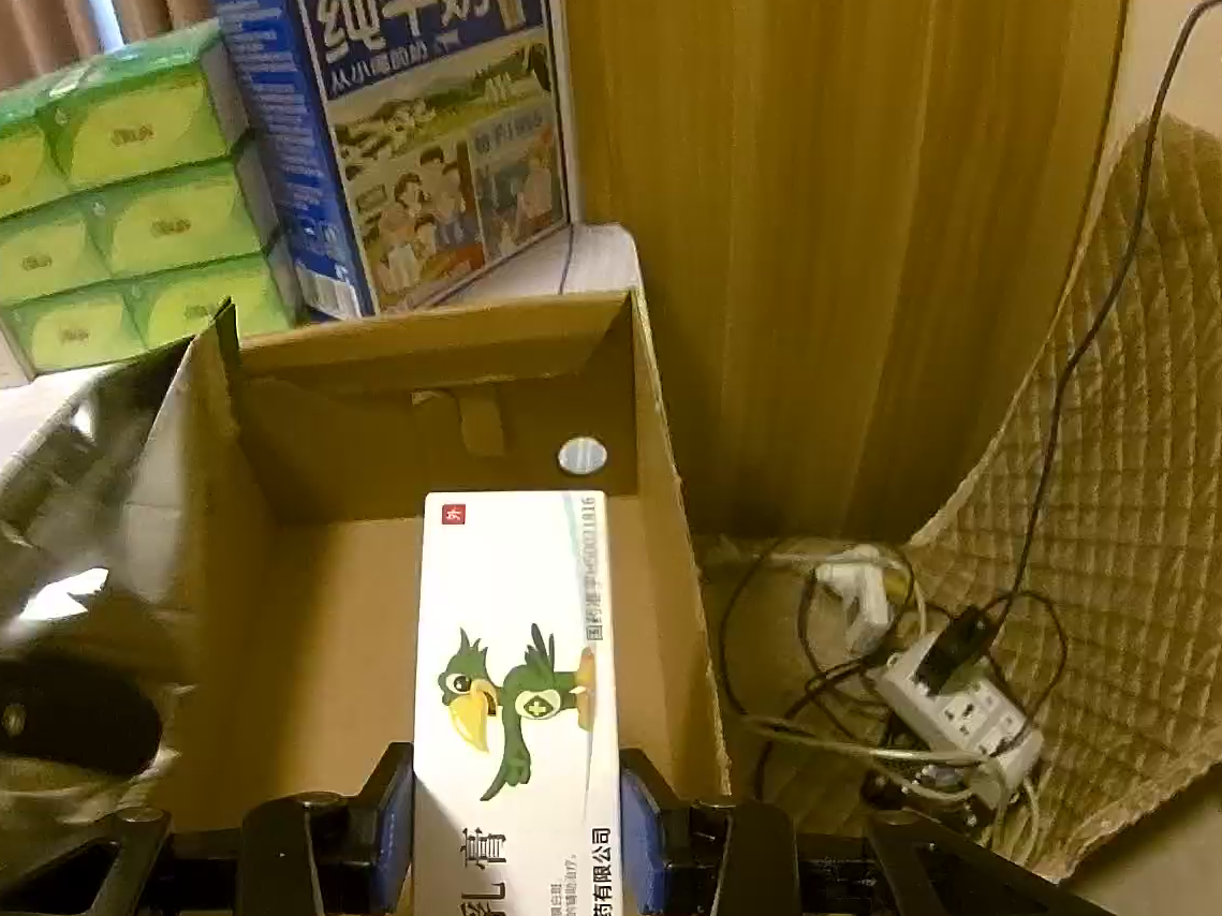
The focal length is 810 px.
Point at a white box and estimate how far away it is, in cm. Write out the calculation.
Pixel: (514, 880)
Edge pixels: (414, 739), (617, 739)
Apparent span = 617 - 414 = 203 px
True span: about 3.2 cm
Depth = focal length * true span / apparent span = 810 * 3.2 / 203 = 12.8 cm
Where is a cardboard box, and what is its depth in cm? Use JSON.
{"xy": [395, 75], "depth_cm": 42.8}
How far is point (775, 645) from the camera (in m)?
0.72
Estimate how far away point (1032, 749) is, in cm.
54.1
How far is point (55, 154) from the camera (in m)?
0.43
